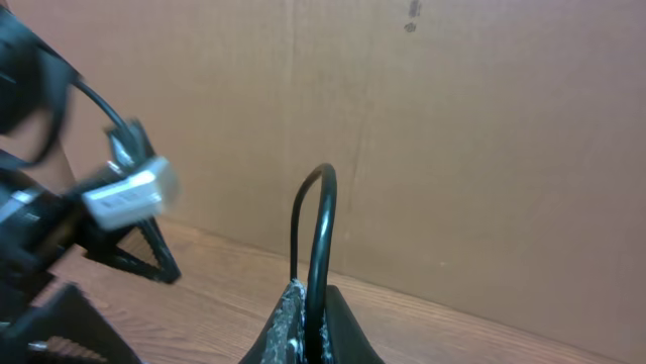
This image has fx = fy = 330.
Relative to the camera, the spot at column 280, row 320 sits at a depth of 71 millimeters.
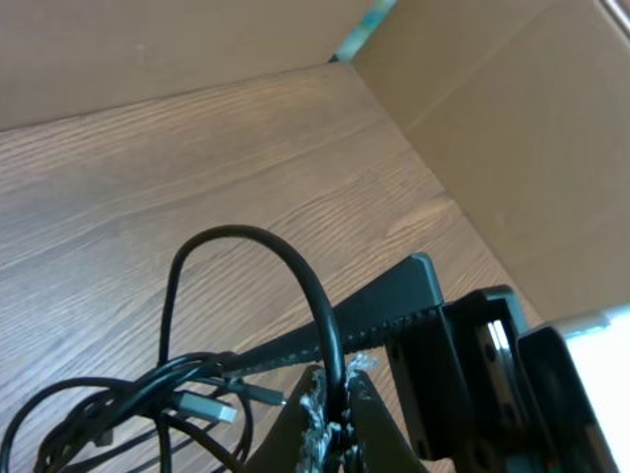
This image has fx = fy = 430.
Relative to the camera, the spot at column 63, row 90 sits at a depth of 543 millimeters.
